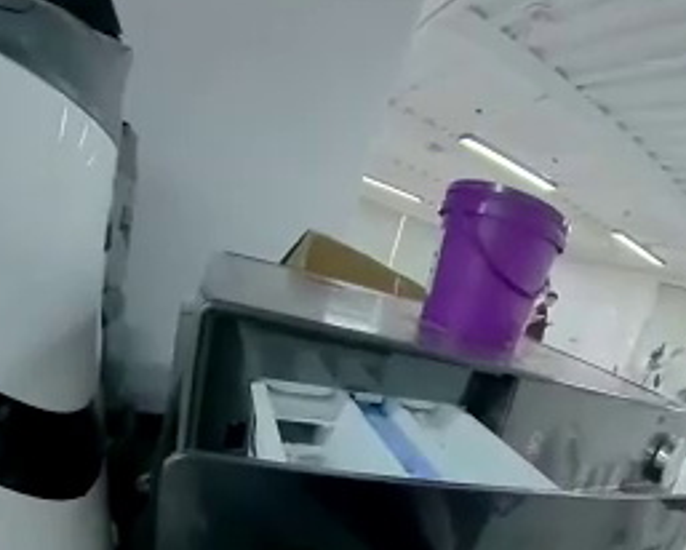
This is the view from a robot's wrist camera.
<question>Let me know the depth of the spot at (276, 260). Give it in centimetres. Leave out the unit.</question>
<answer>169</answer>
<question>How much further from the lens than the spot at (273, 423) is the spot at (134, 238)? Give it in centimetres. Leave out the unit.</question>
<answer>129</answer>
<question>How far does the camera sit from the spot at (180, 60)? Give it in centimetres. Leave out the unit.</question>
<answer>141</answer>
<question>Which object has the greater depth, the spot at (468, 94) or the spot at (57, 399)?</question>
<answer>spot at (468, 94)</answer>
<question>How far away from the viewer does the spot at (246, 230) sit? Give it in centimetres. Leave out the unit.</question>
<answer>162</answer>
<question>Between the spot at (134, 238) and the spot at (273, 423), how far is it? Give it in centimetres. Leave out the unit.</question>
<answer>150</answer>
